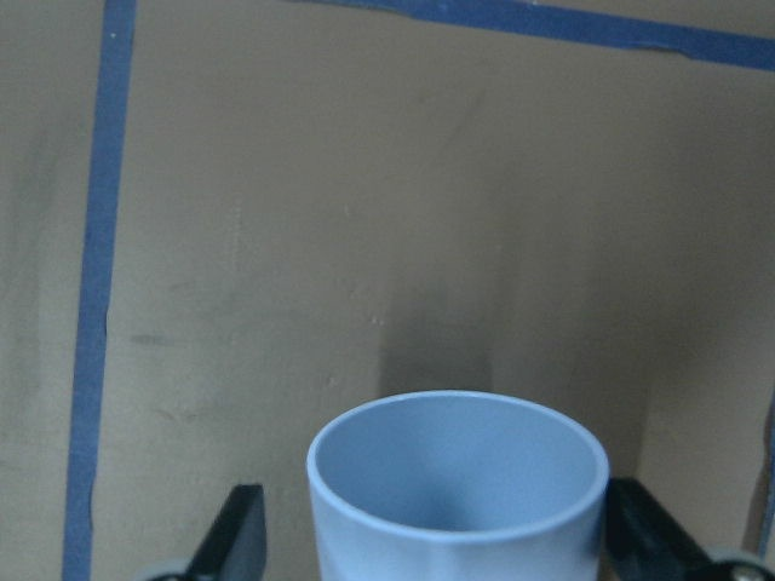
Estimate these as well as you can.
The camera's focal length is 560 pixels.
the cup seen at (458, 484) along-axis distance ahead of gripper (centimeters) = 1.9
